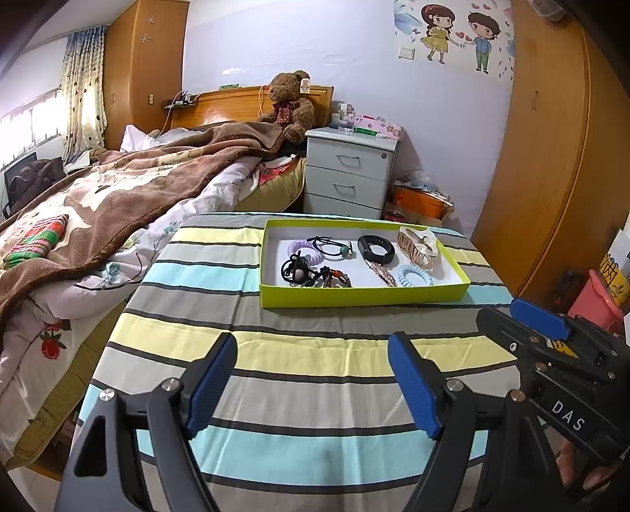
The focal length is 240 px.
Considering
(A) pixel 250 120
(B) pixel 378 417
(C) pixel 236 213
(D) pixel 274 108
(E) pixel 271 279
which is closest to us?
(B) pixel 378 417

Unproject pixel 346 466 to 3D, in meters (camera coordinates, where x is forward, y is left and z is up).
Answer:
(0.144, -0.028, -0.155)

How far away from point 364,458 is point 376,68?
1638mm

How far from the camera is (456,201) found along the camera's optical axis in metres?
1.283

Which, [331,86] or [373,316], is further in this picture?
[331,86]

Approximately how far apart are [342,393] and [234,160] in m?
0.850

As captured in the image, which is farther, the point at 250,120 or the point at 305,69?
the point at 250,120

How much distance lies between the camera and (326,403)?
7.49 inches

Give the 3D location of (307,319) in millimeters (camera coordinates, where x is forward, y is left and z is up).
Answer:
(264, 4, -53)

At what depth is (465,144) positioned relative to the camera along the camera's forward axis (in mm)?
1070

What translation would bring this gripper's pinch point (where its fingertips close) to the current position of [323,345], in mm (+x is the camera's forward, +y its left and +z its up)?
(108, -12, -41)

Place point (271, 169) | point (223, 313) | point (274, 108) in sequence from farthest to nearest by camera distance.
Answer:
point (274, 108), point (271, 169), point (223, 313)

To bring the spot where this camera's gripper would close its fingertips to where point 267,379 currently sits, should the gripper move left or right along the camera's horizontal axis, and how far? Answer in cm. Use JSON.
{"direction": "left", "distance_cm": 4.1}

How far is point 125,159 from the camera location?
3.404ft

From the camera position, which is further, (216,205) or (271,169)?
(271,169)

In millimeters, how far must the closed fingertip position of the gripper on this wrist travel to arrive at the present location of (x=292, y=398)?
100

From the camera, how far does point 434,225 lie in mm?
1173

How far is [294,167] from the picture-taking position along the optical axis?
106.8cm

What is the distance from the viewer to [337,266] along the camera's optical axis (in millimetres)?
336

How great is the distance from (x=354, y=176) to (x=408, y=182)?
0.456m

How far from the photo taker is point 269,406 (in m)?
0.183

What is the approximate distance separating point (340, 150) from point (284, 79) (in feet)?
1.790

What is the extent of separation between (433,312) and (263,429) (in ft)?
0.795

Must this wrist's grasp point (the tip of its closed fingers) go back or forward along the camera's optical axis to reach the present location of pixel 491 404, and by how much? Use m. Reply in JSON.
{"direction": "back", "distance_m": 0.071}

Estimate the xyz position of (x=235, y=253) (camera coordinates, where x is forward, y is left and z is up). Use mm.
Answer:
(347, 113, 27)

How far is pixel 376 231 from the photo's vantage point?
39.3 centimetres

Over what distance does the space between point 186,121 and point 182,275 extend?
6.619ft
